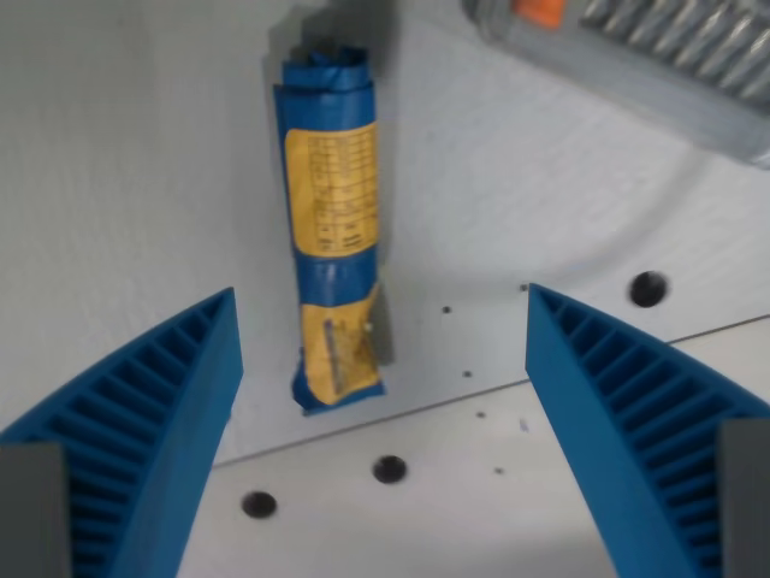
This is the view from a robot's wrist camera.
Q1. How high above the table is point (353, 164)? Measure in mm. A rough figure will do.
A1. Roughly 33 mm.

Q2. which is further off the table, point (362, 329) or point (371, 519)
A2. Point (362, 329).

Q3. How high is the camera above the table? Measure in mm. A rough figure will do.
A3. Roughly 290 mm.

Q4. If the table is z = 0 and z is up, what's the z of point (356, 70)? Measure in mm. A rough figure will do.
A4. Roughly 30 mm.

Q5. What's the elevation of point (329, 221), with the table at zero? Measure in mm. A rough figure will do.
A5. Roughly 32 mm.

